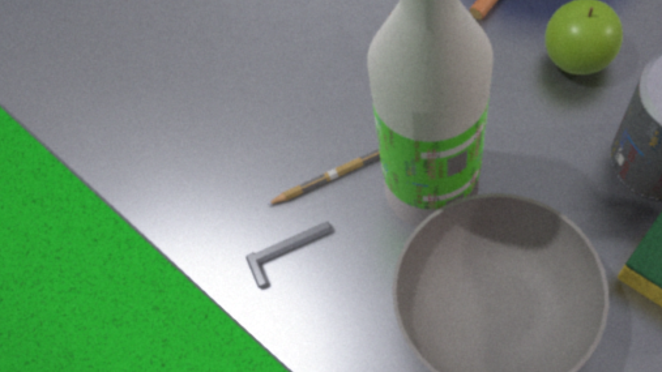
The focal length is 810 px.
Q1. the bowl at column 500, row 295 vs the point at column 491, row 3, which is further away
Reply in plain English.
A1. The farther one is the point at column 491, row 3.

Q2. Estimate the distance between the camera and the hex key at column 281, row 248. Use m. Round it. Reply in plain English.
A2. About 0.64 meters from the camera.

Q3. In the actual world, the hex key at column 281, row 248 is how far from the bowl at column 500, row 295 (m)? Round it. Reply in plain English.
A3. About 0.17 meters.

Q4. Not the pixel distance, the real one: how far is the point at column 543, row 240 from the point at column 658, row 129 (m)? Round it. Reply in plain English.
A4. roughly 0.12 meters

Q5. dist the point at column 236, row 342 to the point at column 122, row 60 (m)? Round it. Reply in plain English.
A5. My estimate is 0.83 meters.

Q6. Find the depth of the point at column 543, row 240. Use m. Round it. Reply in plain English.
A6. Roughly 0.61 meters.

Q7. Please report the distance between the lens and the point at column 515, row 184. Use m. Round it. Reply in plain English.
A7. Roughly 0.65 meters.

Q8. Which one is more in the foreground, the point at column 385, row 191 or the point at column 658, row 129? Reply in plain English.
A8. The point at column 658, row 129 is closest.

